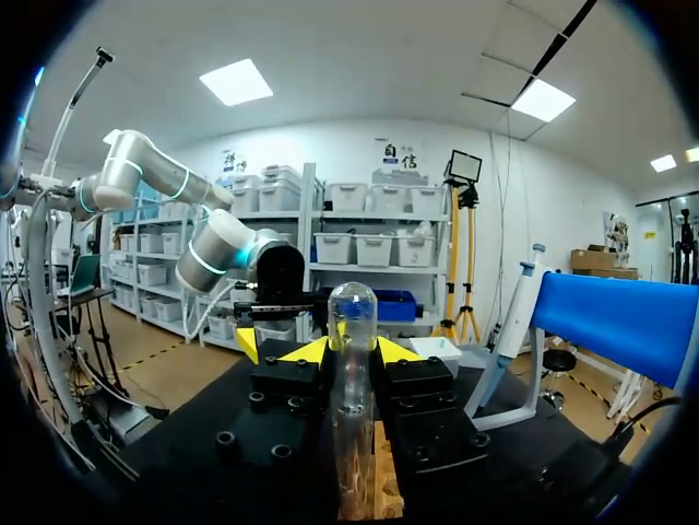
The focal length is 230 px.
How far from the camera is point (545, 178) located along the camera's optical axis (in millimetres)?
2133

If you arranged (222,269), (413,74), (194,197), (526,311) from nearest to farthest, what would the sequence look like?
(526,311) < (222,269) < (194,197) < (413,74)

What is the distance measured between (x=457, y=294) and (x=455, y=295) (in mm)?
16

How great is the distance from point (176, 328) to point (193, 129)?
8.490 feet

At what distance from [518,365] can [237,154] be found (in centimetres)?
401.1

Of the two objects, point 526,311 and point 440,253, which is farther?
point 440,253

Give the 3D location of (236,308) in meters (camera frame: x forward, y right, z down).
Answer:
(0.263, -0.150, 0.069)

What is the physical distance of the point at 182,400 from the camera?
1.016 metres

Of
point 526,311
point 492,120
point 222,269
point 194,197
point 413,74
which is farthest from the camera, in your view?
point 492,120

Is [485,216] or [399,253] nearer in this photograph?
[399,253]

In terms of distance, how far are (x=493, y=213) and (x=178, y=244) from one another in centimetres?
349.3

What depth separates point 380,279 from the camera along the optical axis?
7.590 feet

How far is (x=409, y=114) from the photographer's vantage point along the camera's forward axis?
2.202 meters

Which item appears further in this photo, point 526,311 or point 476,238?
point 476,238

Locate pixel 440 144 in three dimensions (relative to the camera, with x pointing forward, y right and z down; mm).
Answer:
(2267, 979, -1245)

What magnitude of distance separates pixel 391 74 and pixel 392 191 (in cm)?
111.6

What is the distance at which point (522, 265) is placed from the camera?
225 mm

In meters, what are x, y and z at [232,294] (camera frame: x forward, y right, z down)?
(1.903, -1.128, 0.365)

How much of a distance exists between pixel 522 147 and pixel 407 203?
203.3 centimetres

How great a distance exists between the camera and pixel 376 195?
5.955 feet

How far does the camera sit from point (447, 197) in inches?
67.92

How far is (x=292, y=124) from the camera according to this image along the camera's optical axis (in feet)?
7.968

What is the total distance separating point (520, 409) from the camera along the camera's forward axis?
25.7cm
